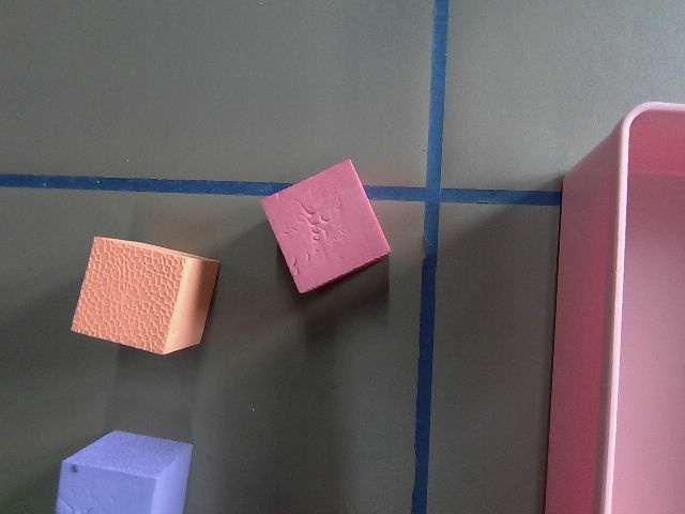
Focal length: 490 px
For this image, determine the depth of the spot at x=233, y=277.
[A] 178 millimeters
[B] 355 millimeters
[B] 355 millimeters
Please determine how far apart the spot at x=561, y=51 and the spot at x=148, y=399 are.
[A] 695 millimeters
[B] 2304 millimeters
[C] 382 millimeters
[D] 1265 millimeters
[C] 382 millimeters
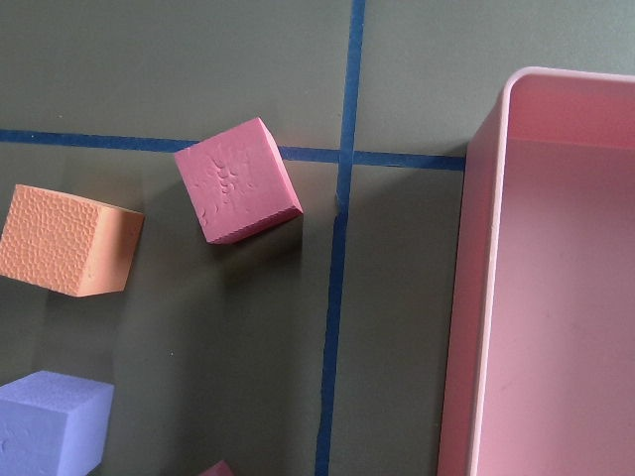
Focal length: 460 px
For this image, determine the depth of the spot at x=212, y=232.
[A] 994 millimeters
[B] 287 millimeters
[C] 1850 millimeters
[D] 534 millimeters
[B] 287 millimeters
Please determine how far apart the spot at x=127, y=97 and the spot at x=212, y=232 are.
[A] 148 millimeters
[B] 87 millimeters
[A] 148 millimeters
